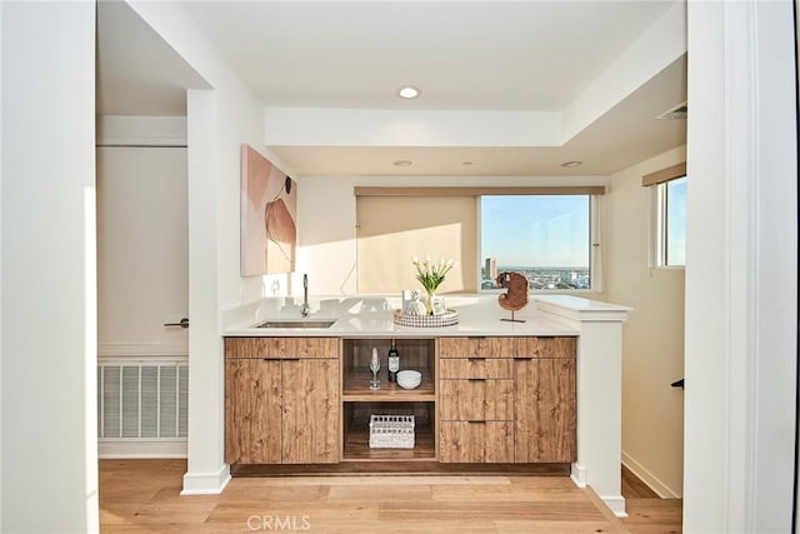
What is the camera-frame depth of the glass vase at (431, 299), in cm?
270.5
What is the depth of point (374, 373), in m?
2.533
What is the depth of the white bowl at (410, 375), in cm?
249.8
